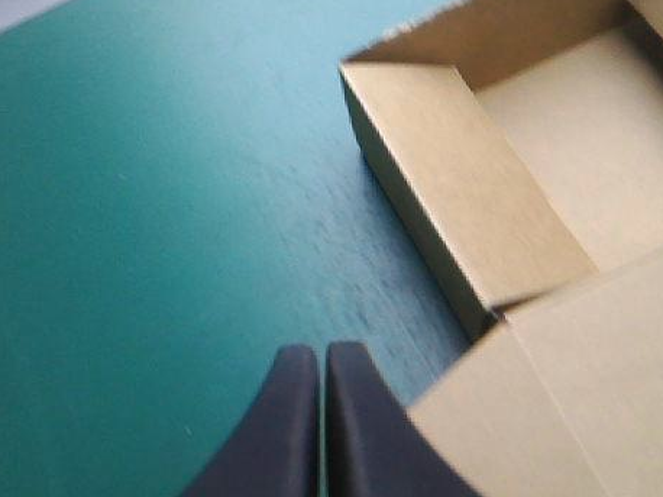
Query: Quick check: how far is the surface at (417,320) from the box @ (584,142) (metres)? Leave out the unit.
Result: 0.156
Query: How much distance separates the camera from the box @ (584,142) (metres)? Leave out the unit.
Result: 0.459
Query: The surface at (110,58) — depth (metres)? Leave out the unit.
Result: 0.553
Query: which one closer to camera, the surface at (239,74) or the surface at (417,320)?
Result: surface at (417,320)
